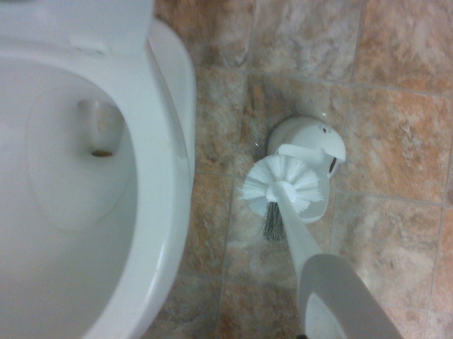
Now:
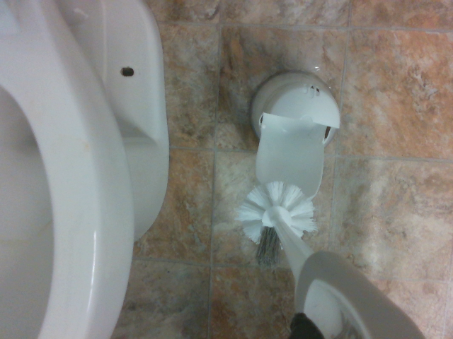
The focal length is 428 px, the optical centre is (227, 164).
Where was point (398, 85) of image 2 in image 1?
[390, 135]
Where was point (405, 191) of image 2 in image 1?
[393, 225]
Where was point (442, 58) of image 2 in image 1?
[427, 116]
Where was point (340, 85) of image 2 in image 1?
[342, 130]
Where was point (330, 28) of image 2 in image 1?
[338, 84]
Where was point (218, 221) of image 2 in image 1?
[231, 239]
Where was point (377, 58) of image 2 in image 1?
[375, 111]
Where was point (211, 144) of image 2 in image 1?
[231, 171]
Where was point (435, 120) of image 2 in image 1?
[420, 167]
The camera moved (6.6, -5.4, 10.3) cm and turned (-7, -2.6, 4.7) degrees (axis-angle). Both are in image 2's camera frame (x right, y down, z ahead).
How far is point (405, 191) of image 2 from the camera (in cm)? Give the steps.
Match in image 1: (393, 225)
Lens distortion: small
Corrected for the turn = (393, 225) rotated by (7, 2.6, -4.7) degrees = (417, 158)
Parallax in y = 158 - 191 = -33 px
Pixels from centre = 158 - 164 = -6 px
Depth = (focal length · move down - pixels from centre · move ahead) / parallax = (428 · (-5.4) - (-6) · 10.3) / (-33) = (-2311.2 - (-61.8)) / (-33) = -2249.4 / (-33) = 68.2 cm
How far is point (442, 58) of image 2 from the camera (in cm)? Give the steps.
Match in image 1: (427, 116)
Lens distortion: small
Corrected for the turn = (427, 116) rotated by (7, 2.6, -4.7) degrees = (449, 42)
Parallax in y = 42 - 58 = -16 px
Pixels from centre = 42 - 164 = -122 px
Depth = (focal length · move down - pixels from centre · move ahead) / parallax = (428 · (-5.4) - (-122) · 10.3) / (-16) = (-2311.2 - (-1256.6)) / (-16) = -1054.6 / (-16) = 65.9 cm
